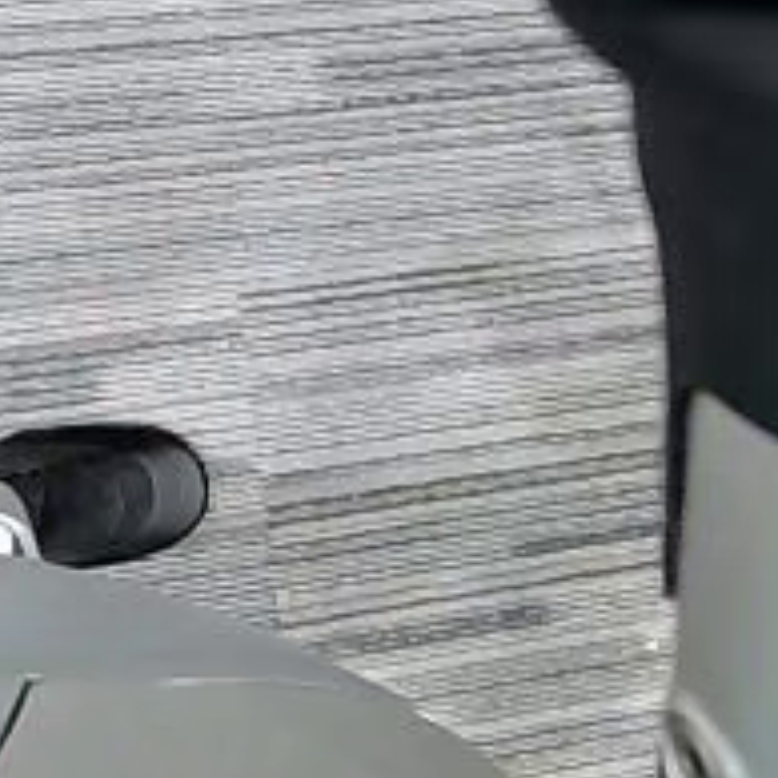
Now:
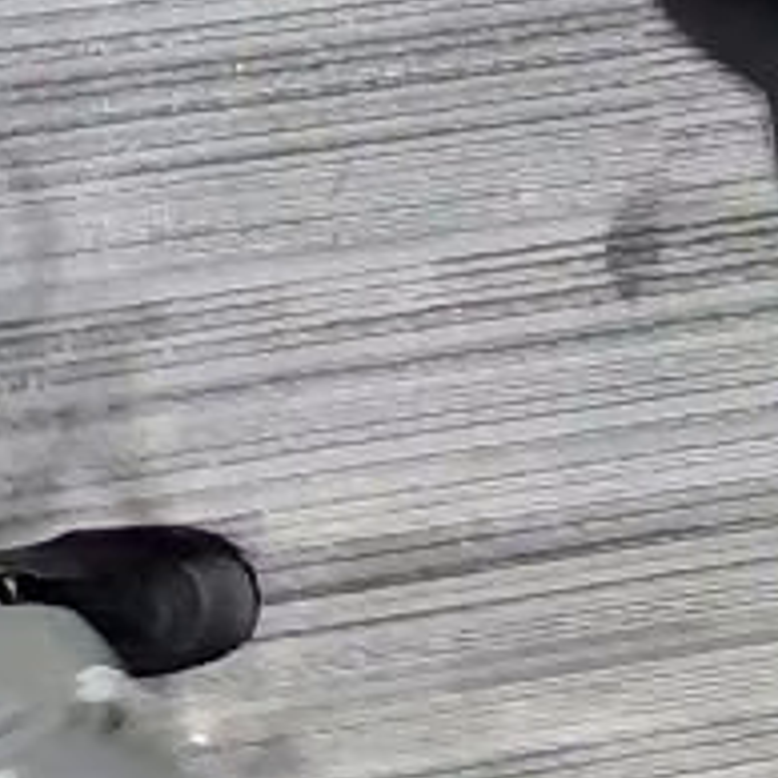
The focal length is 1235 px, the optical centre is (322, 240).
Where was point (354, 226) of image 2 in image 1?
hidden
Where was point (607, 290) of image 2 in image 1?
out of view
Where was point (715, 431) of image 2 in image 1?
out of view
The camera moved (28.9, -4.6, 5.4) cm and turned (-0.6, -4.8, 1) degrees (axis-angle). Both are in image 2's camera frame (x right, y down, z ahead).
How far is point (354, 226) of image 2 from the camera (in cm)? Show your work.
Match in image 1: hidden, so can't triangulate
Depth ≈ 60.9 cm
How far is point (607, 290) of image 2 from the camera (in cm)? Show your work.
Match in image 1: out of view, so can't triangulate
Depth ≈ 61.9 cm
